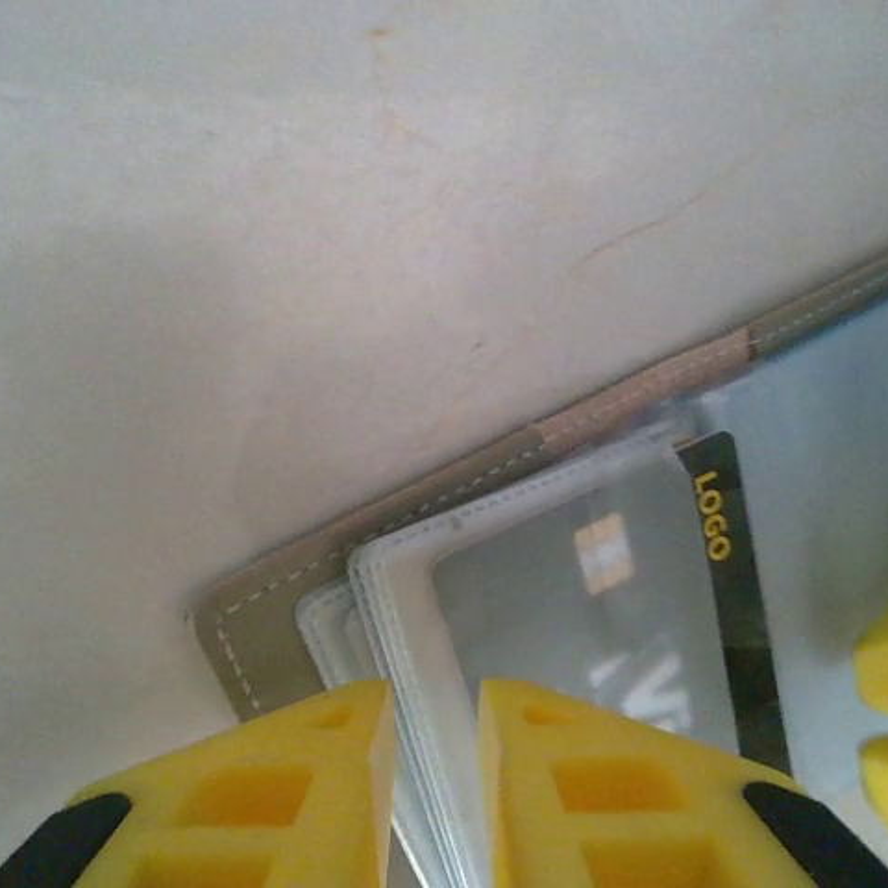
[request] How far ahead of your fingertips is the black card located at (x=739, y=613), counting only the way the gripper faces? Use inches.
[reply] Roughly 1.4 in.
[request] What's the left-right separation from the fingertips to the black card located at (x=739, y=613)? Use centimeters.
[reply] 5.5 cm to the right.
